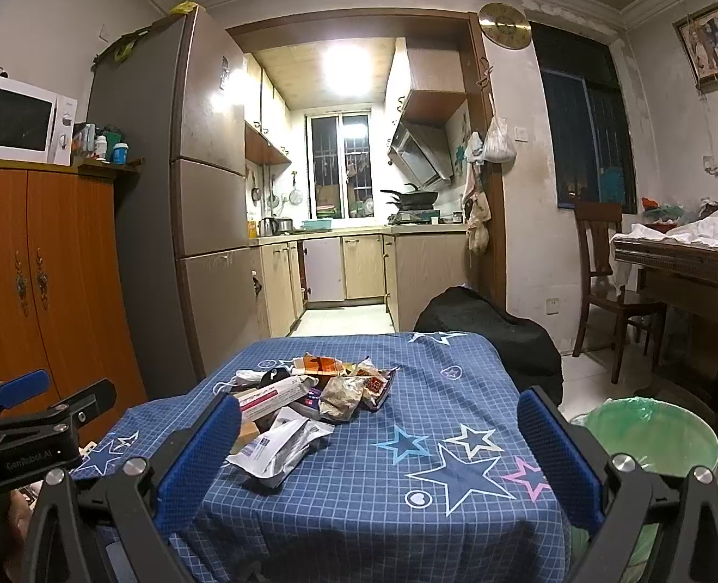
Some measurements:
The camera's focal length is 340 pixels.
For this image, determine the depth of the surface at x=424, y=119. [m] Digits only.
2.36

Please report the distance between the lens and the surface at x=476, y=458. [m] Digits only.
0.34

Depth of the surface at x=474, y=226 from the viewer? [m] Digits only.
1.74

